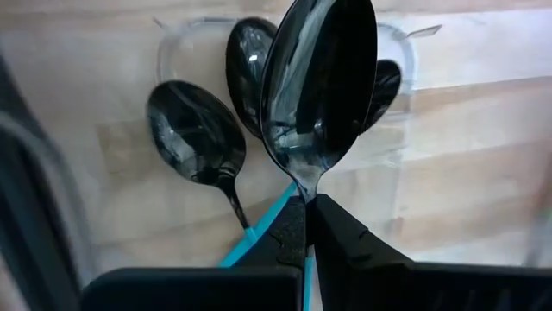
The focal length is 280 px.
Measured from the camera, the spot at pixel column 132, row 219 is 6.5 inches away.
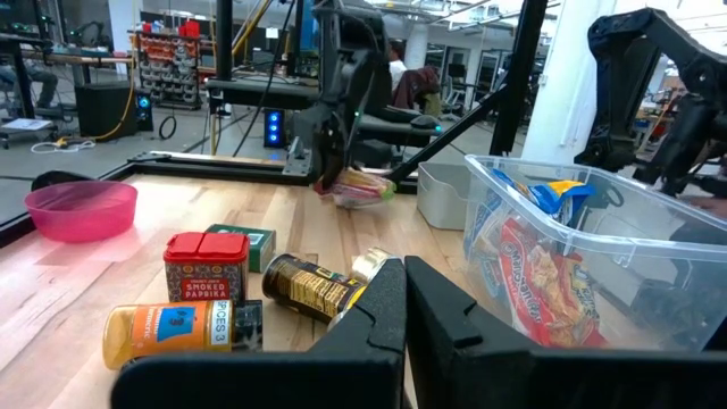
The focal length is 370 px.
Measured from the camera, the spot at pixel column 41, row 99 is 142.8 inches away.
